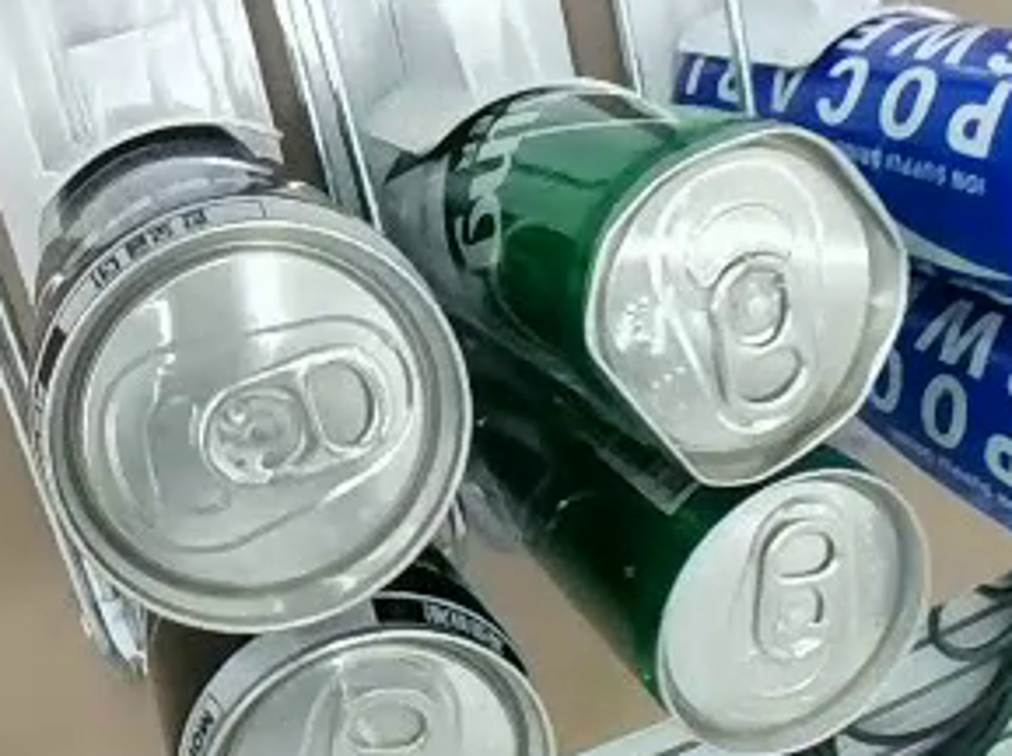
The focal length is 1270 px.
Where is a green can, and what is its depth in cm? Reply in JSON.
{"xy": [695, 264], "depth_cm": 16.5}
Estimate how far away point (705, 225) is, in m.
0.164
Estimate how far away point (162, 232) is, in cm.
14.7
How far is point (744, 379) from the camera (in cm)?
17.4
